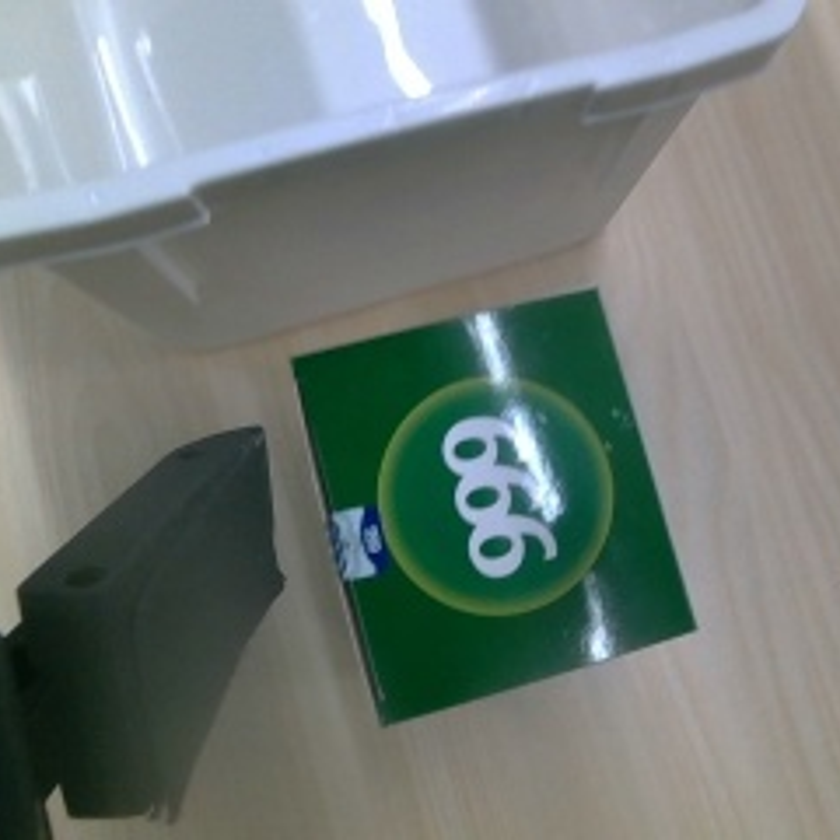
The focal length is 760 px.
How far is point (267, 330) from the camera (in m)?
0.24
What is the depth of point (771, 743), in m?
0.24
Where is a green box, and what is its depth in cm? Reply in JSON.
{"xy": [491, 505], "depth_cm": 17.1}
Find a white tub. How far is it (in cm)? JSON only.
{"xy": [260, 162], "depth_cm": 12.5}
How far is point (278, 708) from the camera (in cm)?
23.0
